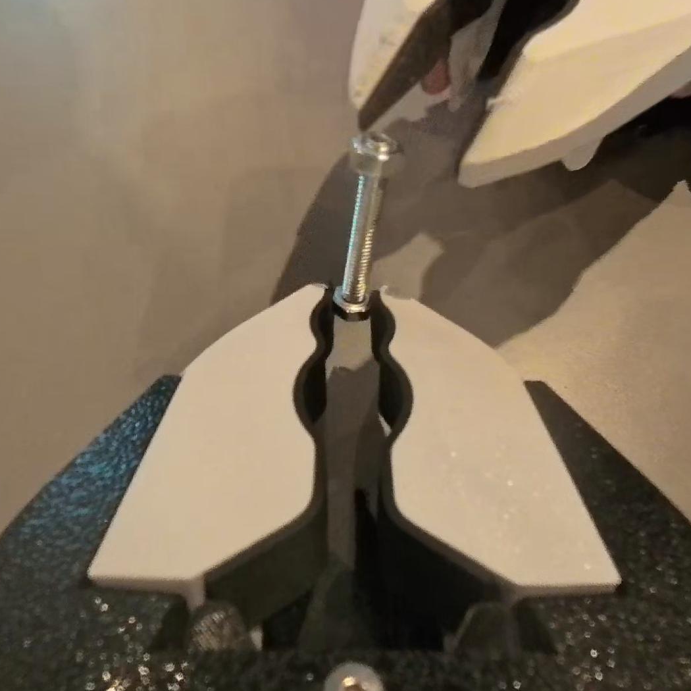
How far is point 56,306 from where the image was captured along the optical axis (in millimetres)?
178

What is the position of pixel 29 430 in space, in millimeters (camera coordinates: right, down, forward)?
(-94, 25, 159)

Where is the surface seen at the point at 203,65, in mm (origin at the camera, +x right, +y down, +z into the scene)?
(-62, -124, 230)

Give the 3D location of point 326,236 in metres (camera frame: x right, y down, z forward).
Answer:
(-0.007, -0.040, 0.192)

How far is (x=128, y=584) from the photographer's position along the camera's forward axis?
0.211ft

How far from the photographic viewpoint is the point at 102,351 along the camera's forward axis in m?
0.171

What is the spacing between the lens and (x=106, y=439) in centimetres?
8.4

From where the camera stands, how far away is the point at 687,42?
9.2 cm

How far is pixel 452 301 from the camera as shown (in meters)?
0.181

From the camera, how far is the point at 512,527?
0.232 ft

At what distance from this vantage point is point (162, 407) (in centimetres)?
8.9

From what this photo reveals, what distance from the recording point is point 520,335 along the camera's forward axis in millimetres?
175
